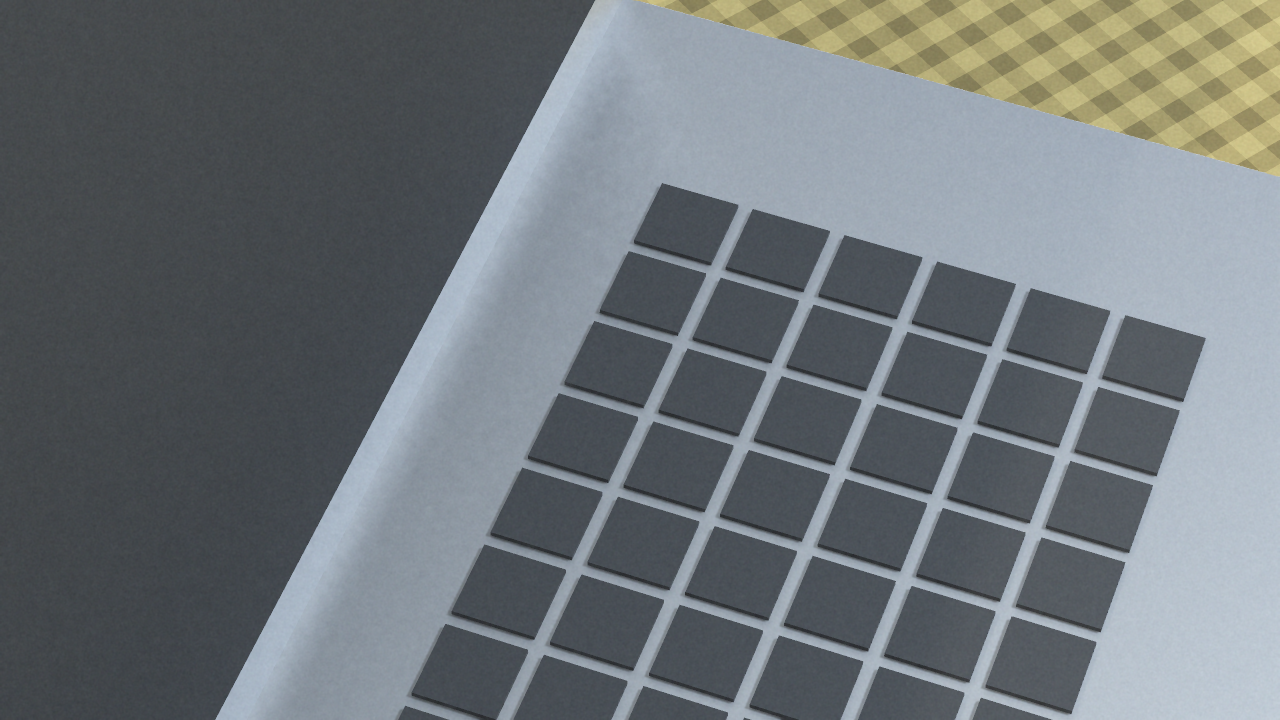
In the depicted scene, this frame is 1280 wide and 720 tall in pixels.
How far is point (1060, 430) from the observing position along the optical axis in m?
0.73

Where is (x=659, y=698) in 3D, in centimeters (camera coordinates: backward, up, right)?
(-68.7, -6.0, 0.3)

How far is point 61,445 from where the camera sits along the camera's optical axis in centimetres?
62.4

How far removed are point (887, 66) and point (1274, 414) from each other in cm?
12.3

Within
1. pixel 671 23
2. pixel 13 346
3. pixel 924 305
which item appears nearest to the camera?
pixel 13 346

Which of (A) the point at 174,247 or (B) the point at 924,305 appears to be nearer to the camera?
(A) the point at 174,247

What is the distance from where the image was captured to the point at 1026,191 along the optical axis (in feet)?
2.51

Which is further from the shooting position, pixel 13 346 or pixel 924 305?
pixel 924 305

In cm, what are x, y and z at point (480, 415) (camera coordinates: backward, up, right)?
(-72.8, -1.0, -3.0)

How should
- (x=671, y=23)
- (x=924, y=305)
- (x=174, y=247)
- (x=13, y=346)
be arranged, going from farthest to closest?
(x=671, y=23)
(x=924, y=305)
(x=174, y=247)
(x=13, y=346)

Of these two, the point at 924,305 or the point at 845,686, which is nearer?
the point at 845,686

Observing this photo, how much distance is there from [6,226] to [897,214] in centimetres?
21.7

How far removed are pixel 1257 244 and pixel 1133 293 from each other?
0.03 m

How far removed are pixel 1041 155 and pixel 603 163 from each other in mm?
88

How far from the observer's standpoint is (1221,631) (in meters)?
0.70

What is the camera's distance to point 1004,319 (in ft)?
2.44

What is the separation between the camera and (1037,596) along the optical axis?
2.305 ft

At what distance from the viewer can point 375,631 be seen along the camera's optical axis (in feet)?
2.29

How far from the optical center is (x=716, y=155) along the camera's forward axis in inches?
30.35

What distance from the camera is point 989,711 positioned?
2.252 ft

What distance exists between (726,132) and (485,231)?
2.24 inches

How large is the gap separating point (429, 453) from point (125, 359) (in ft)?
0.32

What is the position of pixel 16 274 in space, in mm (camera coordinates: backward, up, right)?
(-608, 13, -98)
